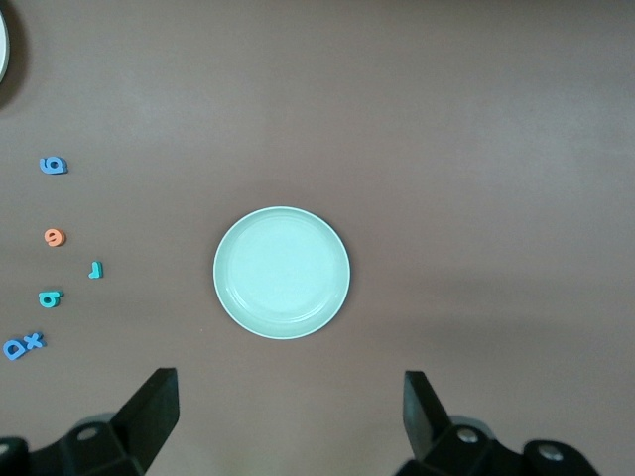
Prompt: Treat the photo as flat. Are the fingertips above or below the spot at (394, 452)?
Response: above

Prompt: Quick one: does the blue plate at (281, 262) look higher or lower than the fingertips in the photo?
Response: higher

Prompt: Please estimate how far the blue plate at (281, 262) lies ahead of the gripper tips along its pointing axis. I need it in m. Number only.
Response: 0.414

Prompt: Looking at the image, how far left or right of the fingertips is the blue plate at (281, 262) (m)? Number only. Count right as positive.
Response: -0.043

